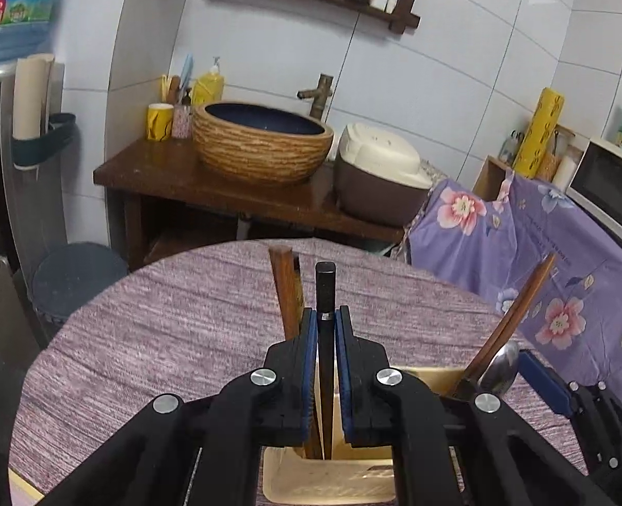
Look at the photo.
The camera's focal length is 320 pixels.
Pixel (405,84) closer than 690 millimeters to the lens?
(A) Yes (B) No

B

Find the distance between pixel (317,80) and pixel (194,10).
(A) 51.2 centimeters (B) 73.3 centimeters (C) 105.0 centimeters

A

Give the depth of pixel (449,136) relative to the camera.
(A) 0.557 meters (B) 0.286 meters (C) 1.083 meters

C

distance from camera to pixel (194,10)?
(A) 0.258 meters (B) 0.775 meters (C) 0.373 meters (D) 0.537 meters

B

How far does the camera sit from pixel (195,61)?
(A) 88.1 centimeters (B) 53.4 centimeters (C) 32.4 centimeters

A

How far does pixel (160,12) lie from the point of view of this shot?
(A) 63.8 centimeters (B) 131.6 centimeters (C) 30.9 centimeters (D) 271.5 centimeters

A

